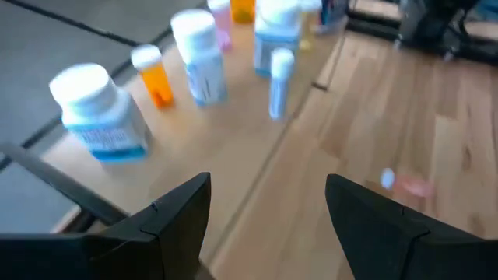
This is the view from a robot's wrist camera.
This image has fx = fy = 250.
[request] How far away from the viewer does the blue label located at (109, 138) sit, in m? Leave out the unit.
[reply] 0.201
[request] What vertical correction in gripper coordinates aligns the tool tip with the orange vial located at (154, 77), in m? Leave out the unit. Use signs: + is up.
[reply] 0.031
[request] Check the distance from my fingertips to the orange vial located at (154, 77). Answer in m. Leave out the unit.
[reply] 0.189
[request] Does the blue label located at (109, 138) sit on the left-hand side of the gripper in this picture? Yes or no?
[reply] Yes
